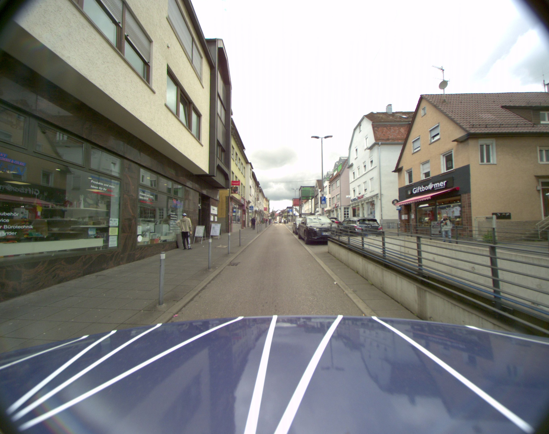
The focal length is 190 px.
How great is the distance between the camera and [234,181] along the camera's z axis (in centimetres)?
1918

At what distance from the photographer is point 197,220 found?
37.8 feet

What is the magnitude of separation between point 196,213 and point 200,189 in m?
1.58

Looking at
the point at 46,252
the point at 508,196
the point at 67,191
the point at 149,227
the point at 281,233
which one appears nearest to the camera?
the point at 46,252

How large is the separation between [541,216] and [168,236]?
21794mm

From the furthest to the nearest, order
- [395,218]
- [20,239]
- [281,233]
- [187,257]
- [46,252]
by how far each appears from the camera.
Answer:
[395,218] → [281,233] → [187,257] → [20,239] → [46,252]

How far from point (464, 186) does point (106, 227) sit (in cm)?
1871

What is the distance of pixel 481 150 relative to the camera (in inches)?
543

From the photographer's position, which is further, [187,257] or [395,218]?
[395,218]

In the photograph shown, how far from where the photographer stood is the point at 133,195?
639 cm

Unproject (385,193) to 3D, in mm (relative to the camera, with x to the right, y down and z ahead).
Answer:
(13231, -3099, 23271)

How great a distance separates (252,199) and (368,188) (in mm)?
19152

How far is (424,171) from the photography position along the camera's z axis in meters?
16.3

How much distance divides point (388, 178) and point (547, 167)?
11.9 metres

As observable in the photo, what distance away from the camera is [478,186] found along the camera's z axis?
39.9 feet

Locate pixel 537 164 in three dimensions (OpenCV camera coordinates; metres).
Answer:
(16.52, -3.42, 12.14)

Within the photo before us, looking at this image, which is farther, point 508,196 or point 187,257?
point 508,196

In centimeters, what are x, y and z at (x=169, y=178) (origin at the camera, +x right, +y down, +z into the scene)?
(-462, -177, 838)

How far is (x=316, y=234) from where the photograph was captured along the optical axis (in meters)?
9.97

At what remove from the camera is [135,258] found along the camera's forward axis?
644 cm

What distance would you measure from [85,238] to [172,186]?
13.7 ft

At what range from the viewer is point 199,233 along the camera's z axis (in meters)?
11.0

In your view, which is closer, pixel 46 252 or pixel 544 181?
pixel 46 252
